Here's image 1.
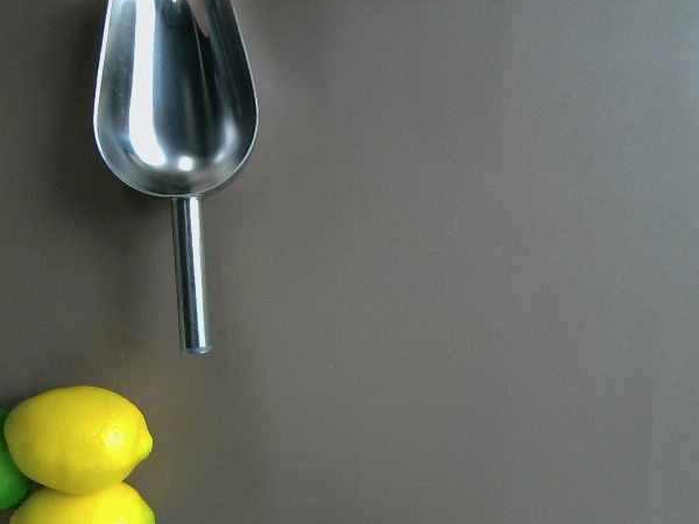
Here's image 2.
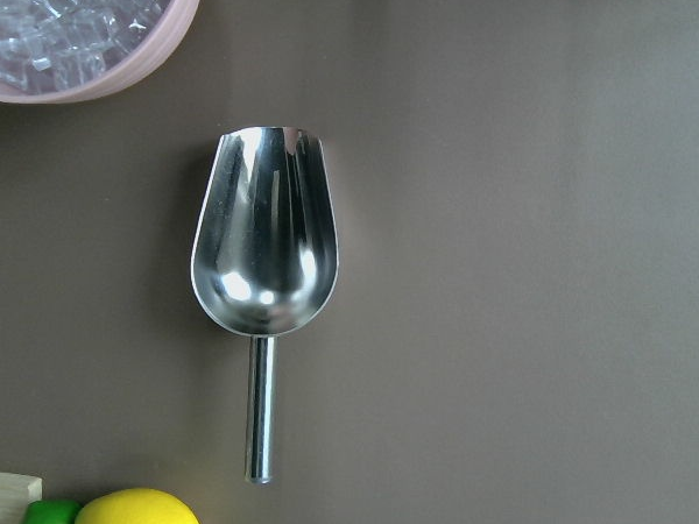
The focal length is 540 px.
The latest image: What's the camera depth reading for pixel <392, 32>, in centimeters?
38.1 centimeters, roughly.
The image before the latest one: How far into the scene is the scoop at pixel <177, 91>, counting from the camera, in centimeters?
34.7 centimeters or so.
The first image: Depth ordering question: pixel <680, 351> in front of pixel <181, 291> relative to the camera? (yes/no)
No.
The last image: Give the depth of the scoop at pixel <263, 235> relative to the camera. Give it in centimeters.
Roughly 38.1 centimeters.
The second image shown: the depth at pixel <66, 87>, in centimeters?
Looks like 32.2 centimeters.
